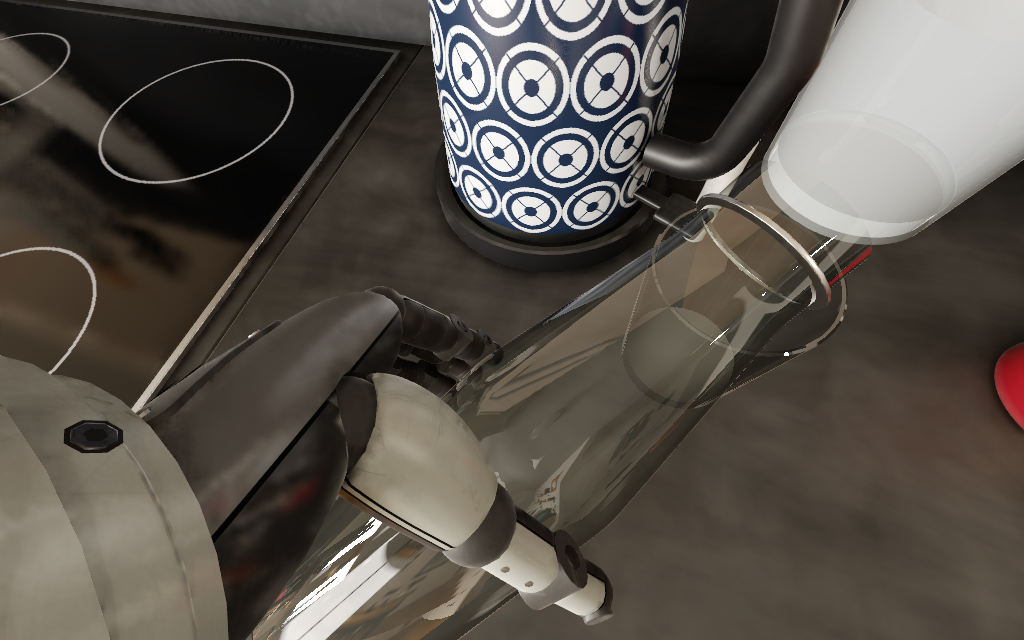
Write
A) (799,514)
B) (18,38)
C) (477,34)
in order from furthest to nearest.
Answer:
(18,38)
(799,514)
(477,34)

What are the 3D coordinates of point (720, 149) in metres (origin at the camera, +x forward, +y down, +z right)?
(0.196, -0.084, 0.102)

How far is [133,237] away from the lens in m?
0.31

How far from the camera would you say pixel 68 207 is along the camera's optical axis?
332mm

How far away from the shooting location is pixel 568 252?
0.26 meters

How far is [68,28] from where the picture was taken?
0.47 metres

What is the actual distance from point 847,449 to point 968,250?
18.3 cm

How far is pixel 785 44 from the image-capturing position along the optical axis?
0.493 ft

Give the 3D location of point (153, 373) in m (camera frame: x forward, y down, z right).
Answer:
(0.257, 0.035, -0.231)

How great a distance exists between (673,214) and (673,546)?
188 millimetres

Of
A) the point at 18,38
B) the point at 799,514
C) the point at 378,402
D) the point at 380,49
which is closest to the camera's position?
the point at 378,402

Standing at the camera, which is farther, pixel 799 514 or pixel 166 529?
pixel 799 514

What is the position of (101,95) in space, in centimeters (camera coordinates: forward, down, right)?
(40.4, -22.8, -41.6)

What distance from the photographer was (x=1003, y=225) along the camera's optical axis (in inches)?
11.08

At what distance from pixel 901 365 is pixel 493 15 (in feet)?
0.97

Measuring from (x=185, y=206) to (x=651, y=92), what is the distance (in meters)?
0.36

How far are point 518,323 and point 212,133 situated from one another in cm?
34.5

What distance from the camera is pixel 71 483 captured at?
33 millimetres

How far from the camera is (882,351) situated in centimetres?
24.4

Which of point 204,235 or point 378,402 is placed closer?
point 378,402

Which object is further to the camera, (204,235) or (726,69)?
(726,69)

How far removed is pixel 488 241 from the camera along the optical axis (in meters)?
0.27

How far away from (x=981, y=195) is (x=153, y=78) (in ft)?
2.45
